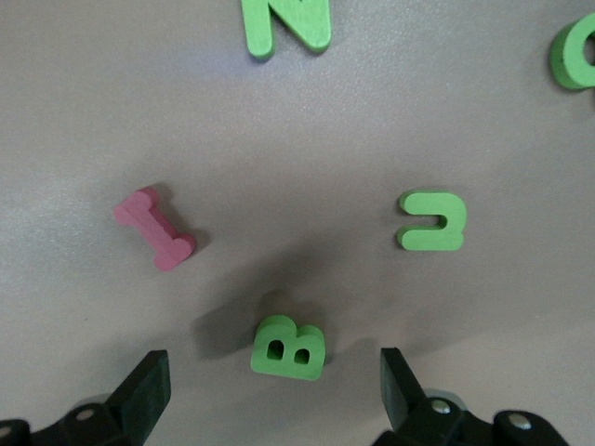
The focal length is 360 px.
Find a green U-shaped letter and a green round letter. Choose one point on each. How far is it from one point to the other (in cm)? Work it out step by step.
Green U-shaped letter: pixel (452, 221), depth ≈ 13.7 cm
Green round letter: pixel (576, 56), depth ≈ 12.2 cm
Offset across the image ≈ 6.7 cm
Depth offset = 13.7 - 12.2 = 1.5 cm
Total distance = √(offset across the image² + depth offset²) = √(6.7² + 1.5²) = 6.9 cm
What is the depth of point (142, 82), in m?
0.133
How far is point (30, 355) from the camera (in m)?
0.163
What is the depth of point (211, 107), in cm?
13.5
